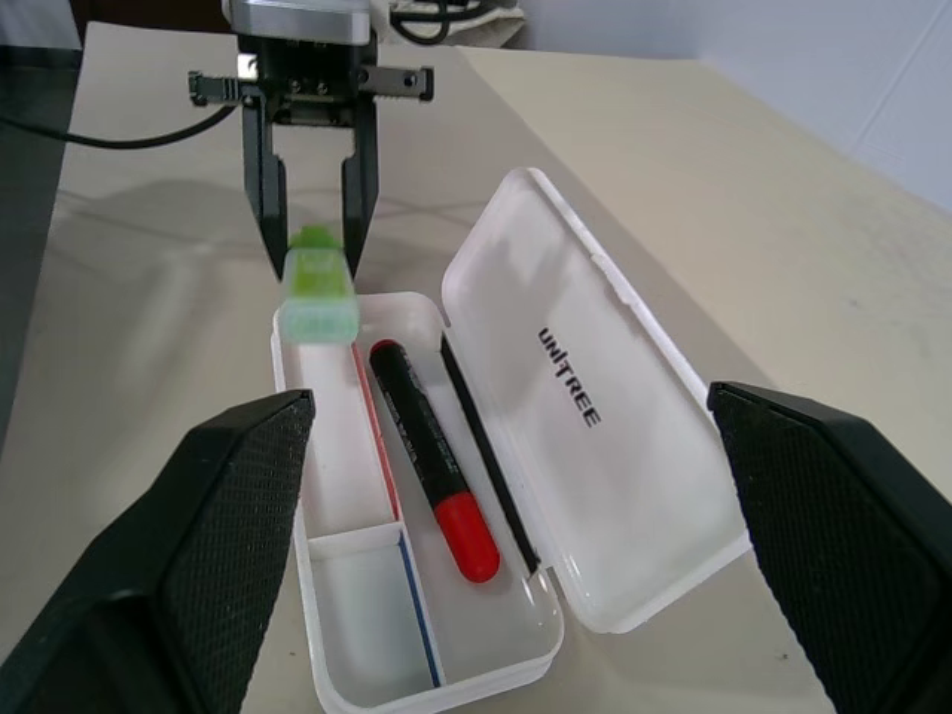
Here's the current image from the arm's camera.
To fit around the red marker at pixel (454,506), the fingers should spread 1.7 centimetres.
Seen from the camera, the red marker at pixel (454,506) lies at a depth of 23.7 centimetres.
